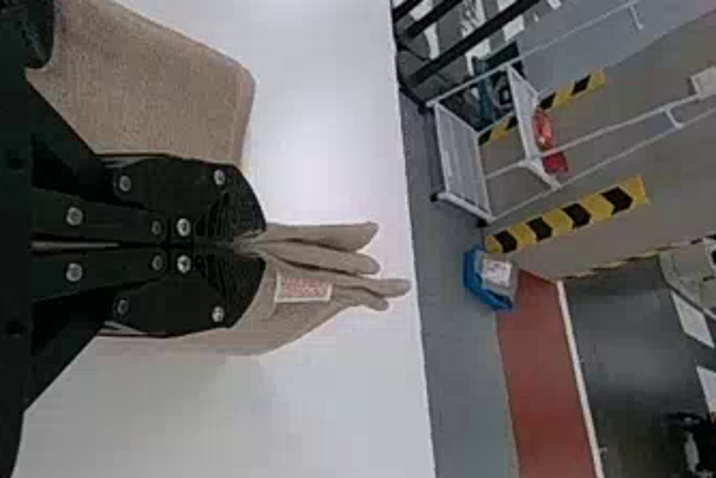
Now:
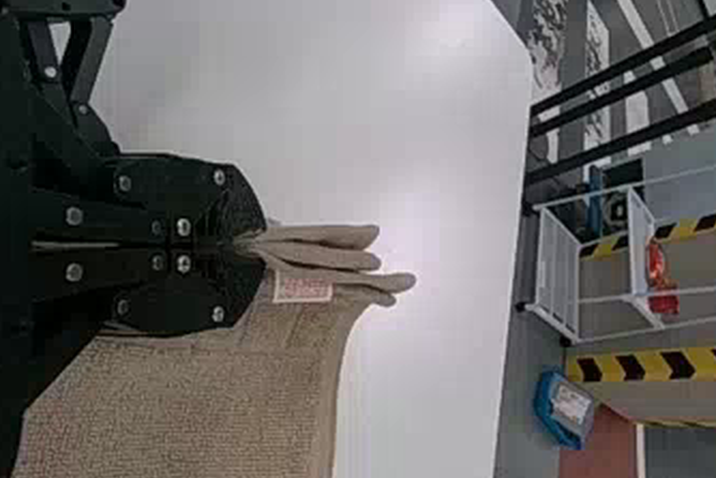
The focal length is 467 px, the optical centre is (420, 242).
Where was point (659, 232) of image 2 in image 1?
[542, 104]
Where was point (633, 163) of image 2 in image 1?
[509, 48]
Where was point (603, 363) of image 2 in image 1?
[516, 231]
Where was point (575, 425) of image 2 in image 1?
[503, 288]
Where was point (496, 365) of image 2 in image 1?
[398, 162]
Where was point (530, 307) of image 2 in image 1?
[443, 196]
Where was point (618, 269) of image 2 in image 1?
[513, 145]
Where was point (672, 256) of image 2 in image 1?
[555, 121]
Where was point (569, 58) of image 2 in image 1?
out of view
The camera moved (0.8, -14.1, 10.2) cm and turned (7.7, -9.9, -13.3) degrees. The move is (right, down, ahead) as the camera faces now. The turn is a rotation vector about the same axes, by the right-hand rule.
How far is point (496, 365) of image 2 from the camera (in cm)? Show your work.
In image 1: (398, 162)
Lens distortion: small
With the camera's turn undone = (398, 162) rotated by (-7.7, 9.9, 13.3) degrees = (490, 231)
Shift in y = 231 − 365 = -134 px
Pixels from centre = 231 − 242 = -11 px
Depth = (focal length × move down − pixels from centre × move ahead) ÷ shift = (467 × (-14.1) − (-11) × 10.2) ÷ (-134) = (-6584.7 − (-112.2)) ÷ (-134) = -6472.5 ÷ (-134) = 48.3 cm
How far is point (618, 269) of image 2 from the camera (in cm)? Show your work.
In image 1: (513, 145)
Lens distortion: small
With the camera's turn undone = (513, 145) rotated by (-7.7, 9.9, 13.3) degrees = (612, 240)
Shift in y = 240 − 269 = -29 px
Pixels from centre = 240 − 242 = -2 px
Depth = (focal length × move down − pixels from centre × move ahead) ÷ shift = (467 × (-14.1) − (-2) × 10.2) ÷ (-29) = (-6584.7 − (-20.4)) ÷ (-29) = -6564.3 ÷ (-29) = 226.4 cm
